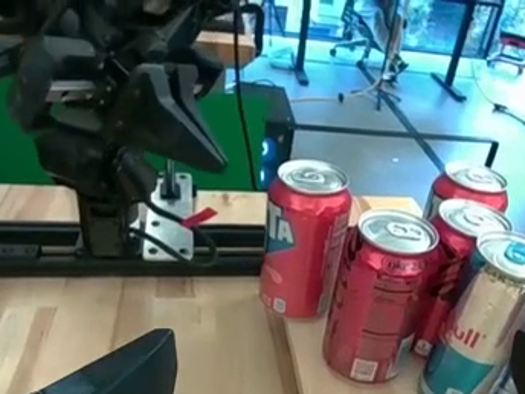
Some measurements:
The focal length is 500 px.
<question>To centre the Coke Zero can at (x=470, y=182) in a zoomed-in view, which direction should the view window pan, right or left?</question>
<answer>right</answer>
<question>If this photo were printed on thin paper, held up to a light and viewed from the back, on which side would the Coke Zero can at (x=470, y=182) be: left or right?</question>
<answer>left</answer>
